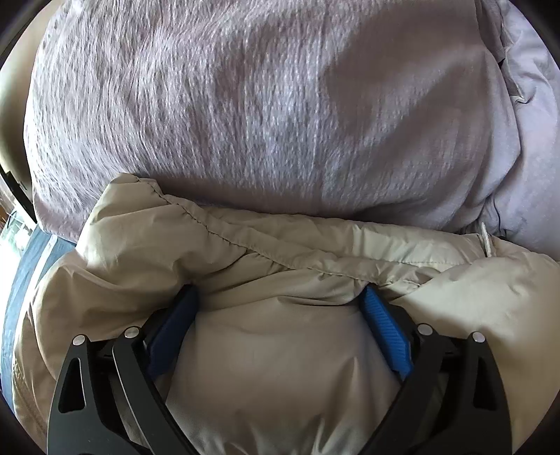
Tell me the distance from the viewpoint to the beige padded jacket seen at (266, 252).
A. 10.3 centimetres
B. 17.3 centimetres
A. 10.3 centimetres

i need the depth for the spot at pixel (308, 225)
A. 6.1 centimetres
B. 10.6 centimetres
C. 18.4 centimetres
B. 10.6 centimetres

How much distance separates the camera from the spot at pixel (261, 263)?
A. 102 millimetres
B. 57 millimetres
A. 102 millimetres

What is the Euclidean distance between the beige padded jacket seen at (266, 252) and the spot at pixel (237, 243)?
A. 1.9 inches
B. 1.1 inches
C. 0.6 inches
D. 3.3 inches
C. 0.6 inches

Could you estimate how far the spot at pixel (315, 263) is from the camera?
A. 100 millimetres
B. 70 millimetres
A. 100 millimetres

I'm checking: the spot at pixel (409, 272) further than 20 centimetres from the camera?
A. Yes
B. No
B. No

